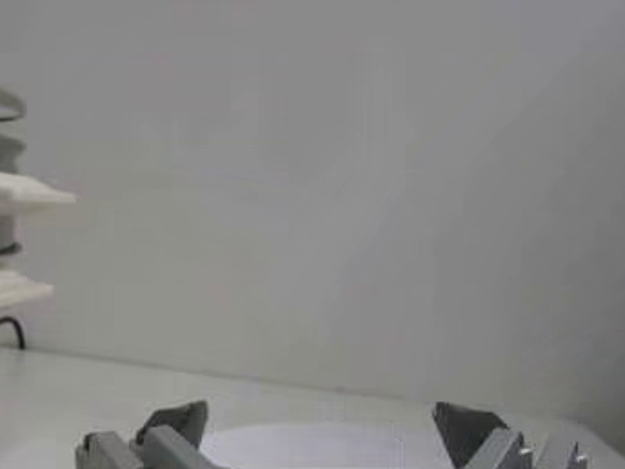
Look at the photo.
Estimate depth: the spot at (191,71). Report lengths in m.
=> approx. 0.660 meters
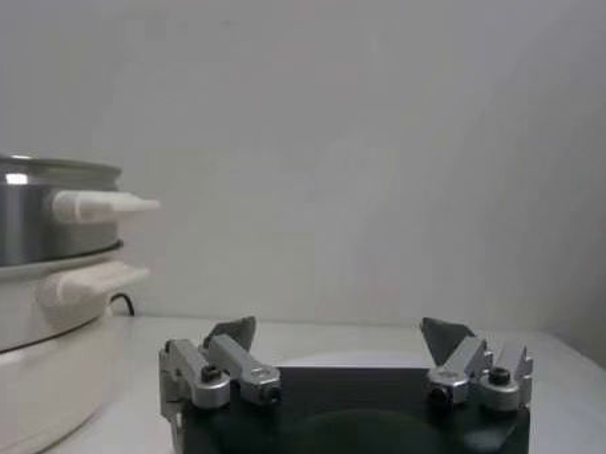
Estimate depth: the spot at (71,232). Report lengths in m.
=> approx. 0.328 meters
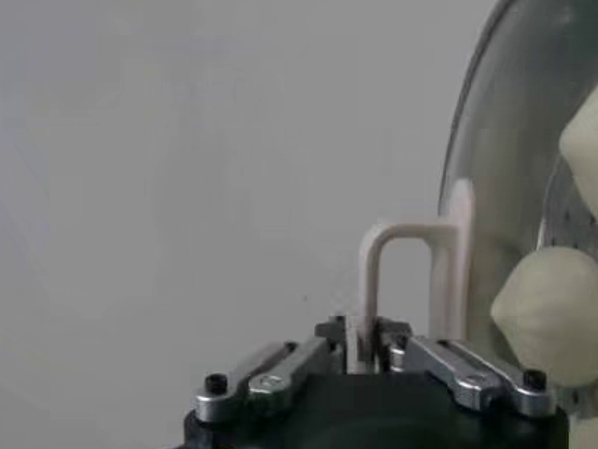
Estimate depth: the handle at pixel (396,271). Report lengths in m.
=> approx. 0.537 meters
